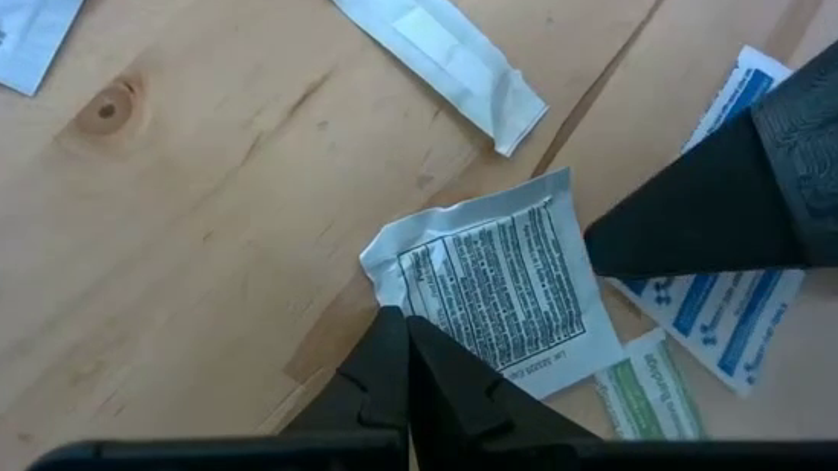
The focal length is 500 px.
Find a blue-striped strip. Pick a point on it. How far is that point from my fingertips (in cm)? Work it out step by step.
Where the fingertips would meet: at (410, 336), depth ≈ 11.0 cm
Blue-striped strip: at (704, 281), depth ≈ 10.8 cm
Forward = object depth − fingertip depth = 10.8 − 11.0 = -0.2 cm
Right of the fingertips ≈ 6.4 cm
Down from the fingertips ≈ -1.2 cm
Distance = √(forward² + right² + down²) = √((-0.2)² + 6.4² + (-1.2)²) = 6.5 cm
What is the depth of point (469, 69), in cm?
9.6
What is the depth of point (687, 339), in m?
0.106
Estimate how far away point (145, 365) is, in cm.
7.8
